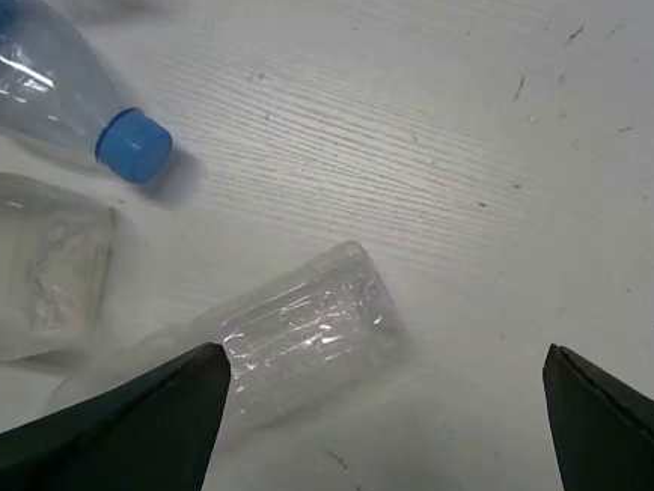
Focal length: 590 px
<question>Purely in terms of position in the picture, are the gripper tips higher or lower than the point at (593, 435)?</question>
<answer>higher</answer>
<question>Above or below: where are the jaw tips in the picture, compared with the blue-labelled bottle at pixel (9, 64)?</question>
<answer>below</answer>
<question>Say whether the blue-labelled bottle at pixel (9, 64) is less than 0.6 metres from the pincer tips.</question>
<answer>yep</answer>
